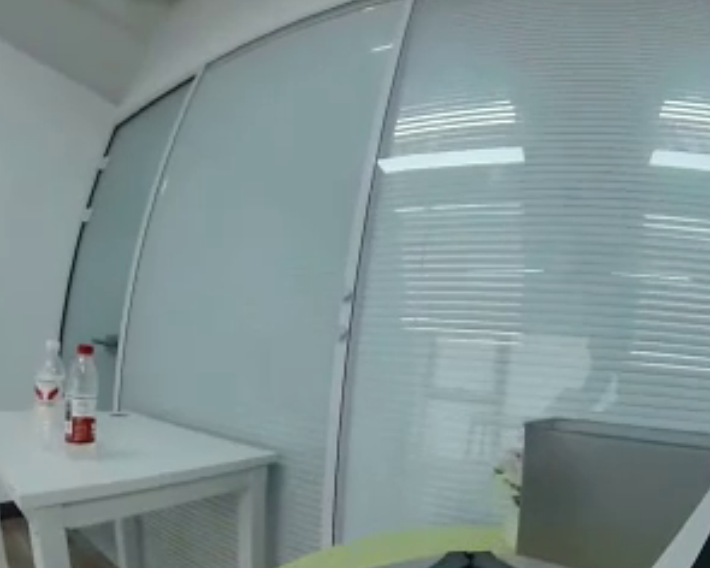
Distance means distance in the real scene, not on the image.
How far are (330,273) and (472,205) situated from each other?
393 mm

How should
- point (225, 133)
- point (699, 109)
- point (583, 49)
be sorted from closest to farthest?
point (699, 109)
point (583, 49)
point (225, 133)

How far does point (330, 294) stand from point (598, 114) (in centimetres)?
79.6

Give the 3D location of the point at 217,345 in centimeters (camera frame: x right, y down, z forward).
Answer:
(-42.4, 17.4, 114.1)

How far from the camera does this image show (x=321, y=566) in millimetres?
405

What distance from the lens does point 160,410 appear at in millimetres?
1235

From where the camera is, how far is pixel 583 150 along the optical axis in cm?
73.8

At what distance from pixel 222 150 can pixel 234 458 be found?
3.592ft

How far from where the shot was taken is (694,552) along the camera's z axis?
0.208 feet

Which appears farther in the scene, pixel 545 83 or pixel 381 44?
pixel 381 44

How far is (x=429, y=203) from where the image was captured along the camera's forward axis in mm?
899

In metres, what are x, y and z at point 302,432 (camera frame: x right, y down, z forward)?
(-0.148, 0.366, 0.899)

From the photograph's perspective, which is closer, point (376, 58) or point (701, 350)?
point (701, 350)

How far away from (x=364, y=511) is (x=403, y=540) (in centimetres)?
30.4

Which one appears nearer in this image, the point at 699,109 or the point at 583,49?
the point at 699,109

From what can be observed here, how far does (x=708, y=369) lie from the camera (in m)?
0.47

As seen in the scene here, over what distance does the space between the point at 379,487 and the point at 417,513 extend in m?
0.11

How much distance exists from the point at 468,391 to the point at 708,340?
51.5 centimetres

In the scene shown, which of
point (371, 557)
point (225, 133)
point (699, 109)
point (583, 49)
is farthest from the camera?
point (225, 133)

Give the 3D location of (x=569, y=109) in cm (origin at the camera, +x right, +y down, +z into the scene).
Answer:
(48.6, -45.9, 78.8)

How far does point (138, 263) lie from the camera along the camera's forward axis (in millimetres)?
1529

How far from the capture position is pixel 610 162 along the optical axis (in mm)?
697

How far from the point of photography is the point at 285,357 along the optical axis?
98.8 cm
